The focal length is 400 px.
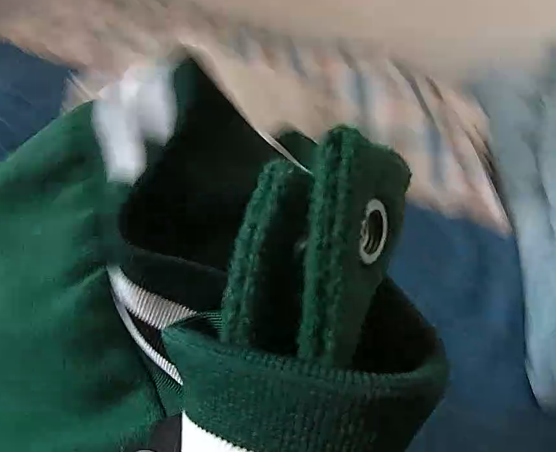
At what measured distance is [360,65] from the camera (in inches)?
39.01

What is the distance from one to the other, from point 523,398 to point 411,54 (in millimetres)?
940

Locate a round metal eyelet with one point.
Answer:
[374,233]

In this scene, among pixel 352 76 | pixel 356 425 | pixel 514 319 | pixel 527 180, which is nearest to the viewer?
pixel 356 425

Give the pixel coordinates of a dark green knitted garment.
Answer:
(9, 334)

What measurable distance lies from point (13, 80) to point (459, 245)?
779mm

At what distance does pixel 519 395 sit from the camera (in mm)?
415

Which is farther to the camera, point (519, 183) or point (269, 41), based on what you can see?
point (269, 41)

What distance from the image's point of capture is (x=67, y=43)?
0.693 metres

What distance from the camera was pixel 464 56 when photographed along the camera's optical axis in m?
0.982

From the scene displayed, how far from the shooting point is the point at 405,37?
99.8 cm

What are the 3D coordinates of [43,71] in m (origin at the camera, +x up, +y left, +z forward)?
(0.298, 0.414, 0.595)

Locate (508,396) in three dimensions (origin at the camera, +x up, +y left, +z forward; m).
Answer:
(-0.202, -0.298, 0.408)

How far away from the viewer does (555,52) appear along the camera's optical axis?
0.869 meters

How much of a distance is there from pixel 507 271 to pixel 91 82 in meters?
0.758

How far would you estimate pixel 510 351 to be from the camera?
0.455 metres

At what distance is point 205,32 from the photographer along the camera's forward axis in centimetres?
93.9

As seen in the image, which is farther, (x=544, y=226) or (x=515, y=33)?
(x=515, y=33)

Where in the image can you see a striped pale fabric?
(314, 61)

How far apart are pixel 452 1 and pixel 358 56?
12.97 inches
